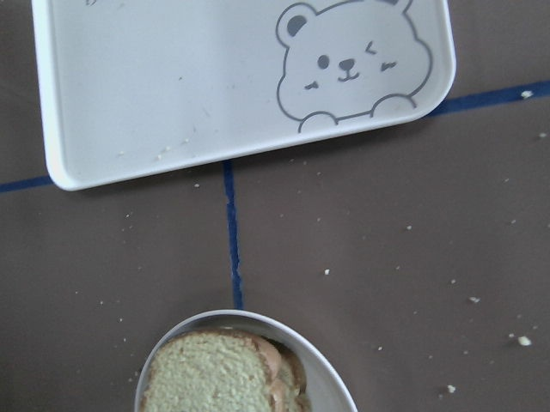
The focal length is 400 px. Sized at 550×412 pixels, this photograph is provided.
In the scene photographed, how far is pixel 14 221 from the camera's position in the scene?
43.7 centimetres

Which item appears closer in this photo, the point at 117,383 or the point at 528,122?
the point at 528,122

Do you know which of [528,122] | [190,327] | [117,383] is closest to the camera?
[528,122]

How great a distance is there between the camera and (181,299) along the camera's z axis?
0.355 m

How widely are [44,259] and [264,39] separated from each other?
1.050ft

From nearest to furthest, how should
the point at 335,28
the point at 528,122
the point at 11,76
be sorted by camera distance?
the point at 528,122, the point at 335,28, the point at 11,76

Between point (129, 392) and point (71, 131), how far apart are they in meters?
0.263

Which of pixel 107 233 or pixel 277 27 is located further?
pixel 107 233

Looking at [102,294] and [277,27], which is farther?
[102,294]

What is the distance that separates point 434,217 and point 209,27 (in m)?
0.242

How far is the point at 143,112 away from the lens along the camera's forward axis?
367 millimetres

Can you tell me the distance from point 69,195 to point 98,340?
149mm

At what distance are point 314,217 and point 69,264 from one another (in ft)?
0.871

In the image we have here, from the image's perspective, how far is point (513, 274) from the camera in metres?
0.262

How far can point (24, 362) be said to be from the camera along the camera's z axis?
43.4 cm

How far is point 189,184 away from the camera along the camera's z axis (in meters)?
0.351

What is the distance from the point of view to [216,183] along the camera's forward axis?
34.2 cm

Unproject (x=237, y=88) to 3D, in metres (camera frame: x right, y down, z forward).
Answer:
(-0.032, -0.097, 0.331)

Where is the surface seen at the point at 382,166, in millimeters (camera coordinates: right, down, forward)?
(78, -28, 291)

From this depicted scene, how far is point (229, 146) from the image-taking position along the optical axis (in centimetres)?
33.4

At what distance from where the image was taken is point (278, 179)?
321 mm

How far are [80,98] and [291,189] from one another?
9.52 inches

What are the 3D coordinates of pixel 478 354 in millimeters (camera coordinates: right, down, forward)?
(137, 101, 269)
